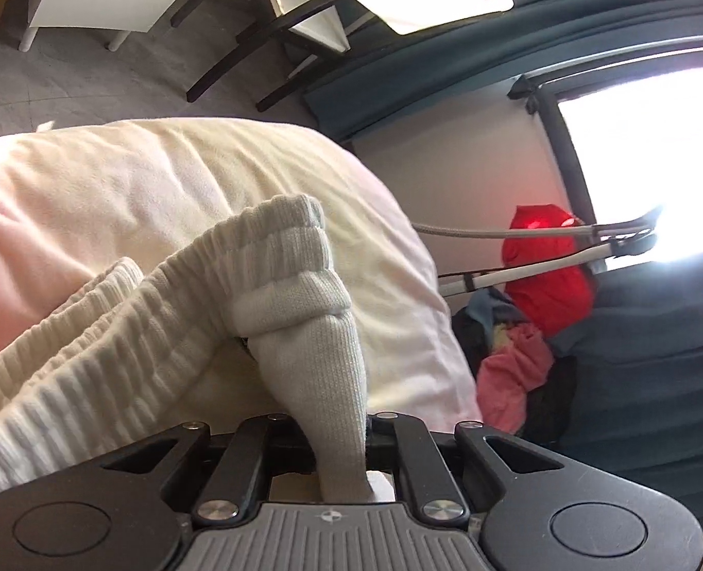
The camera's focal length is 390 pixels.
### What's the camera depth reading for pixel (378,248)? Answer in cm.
Looking through the camera, pixel (378,248) is about 34 centimeters away.

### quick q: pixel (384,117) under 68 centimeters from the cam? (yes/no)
no

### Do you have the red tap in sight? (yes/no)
no

